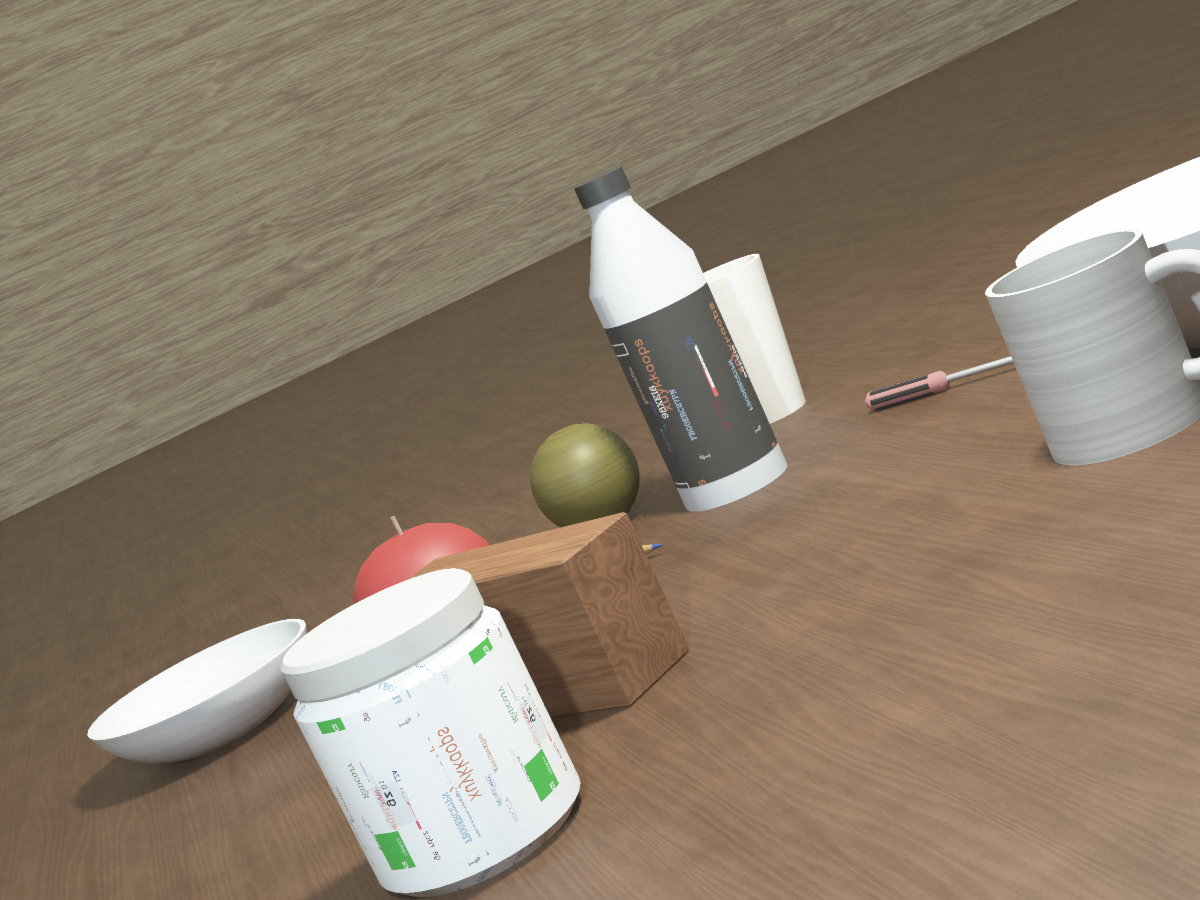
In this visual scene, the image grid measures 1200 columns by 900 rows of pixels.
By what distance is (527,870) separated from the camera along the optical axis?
0.620 meters

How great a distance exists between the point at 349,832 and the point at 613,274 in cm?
36.6

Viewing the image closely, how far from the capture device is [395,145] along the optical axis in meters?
3.424

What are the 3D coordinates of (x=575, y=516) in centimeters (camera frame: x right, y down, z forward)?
(-1.5, 4.0, 103.4)

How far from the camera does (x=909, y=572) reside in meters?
0.742

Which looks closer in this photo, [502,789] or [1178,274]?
[502,789]

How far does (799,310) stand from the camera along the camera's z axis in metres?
1.518

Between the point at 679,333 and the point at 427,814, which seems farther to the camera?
the point at 679,333

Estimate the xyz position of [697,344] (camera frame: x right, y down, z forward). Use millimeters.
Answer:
(55, -59, 973)

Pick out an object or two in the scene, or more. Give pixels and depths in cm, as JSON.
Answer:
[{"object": "screwdriver", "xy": [923, 386], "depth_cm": 101.6}, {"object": "bottle", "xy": [676, 351], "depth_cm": 97.1}]

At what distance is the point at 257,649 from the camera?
3.438 feet

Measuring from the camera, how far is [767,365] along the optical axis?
1.129 m

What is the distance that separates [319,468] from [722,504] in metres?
1.017

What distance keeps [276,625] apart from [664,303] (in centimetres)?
30.4

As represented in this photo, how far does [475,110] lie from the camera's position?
11.370 feet

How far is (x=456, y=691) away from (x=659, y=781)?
0.285 feet

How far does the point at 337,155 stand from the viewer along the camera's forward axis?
3.393 m
